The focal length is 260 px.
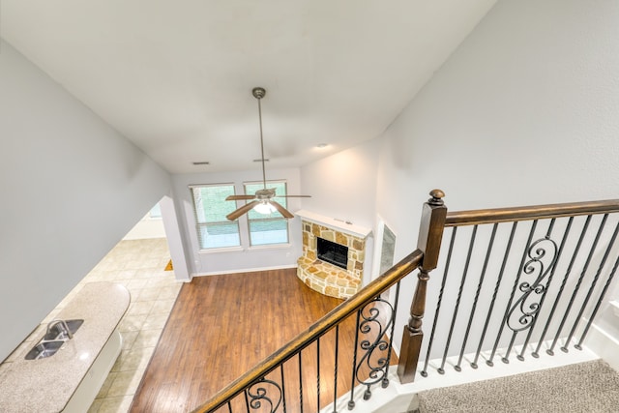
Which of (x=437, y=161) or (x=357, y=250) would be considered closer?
(x=437, y=161)

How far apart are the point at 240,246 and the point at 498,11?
5708 millimetres

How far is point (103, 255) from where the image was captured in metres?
2.59

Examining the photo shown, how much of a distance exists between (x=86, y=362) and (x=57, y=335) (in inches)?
28.6

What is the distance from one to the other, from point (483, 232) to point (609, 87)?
45.6 inches

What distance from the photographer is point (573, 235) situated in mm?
1564

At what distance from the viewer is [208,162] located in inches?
183

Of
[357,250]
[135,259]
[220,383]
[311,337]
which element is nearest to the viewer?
[311,337]

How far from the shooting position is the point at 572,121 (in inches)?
58.6

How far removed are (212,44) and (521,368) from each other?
2848mm

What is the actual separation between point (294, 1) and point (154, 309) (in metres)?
5.53

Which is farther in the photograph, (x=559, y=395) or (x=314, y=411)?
(x=314, y=411)

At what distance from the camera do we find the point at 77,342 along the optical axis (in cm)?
316

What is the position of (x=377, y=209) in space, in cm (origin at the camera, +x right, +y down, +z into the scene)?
(119, 5, 458)

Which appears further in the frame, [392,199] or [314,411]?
[392,199]

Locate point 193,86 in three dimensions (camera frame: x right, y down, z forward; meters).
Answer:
(-1.04, -1.08, 2.36)

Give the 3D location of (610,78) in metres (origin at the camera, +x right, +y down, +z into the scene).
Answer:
(1.52, -0.64, 1.32)

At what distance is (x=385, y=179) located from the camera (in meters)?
4.12

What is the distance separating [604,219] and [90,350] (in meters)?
4.67

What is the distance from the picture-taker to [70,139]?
7.35ft

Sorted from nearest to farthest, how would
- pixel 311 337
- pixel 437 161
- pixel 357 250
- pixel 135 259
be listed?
1. pixel 311 337
2. pixel 437 161
3. pixel 357 250
4. pixel 135 259

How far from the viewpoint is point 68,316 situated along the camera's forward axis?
3.53m

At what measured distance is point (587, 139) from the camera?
1.42m
